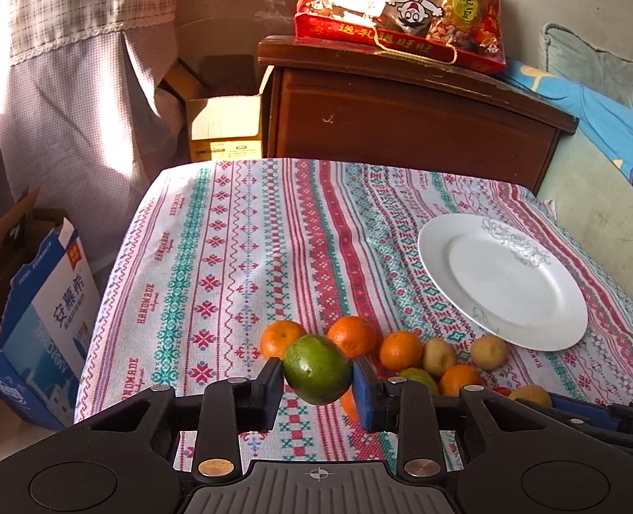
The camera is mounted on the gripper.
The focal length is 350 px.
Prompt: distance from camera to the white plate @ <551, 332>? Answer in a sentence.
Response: The white plate @ <551, 332> has a depth from the camera of 10.6 inches.

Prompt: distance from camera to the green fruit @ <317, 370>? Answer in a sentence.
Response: The green fruit @ <317, 370> has a depth from the camera of 5.3 inches.

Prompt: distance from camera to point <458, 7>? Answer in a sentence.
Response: Point <458, 7> has a depth from the camera of 19.1 inches.

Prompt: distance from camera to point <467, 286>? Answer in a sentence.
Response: Point <467, 286> has a depth from the camera of 12.3 inches.

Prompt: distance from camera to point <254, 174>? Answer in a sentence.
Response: Point <254, 174> has a depth from the camera of 16.5 inches.

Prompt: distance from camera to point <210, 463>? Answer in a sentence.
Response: Point <210, 463> has a depth from the camera of 2.3 inches.

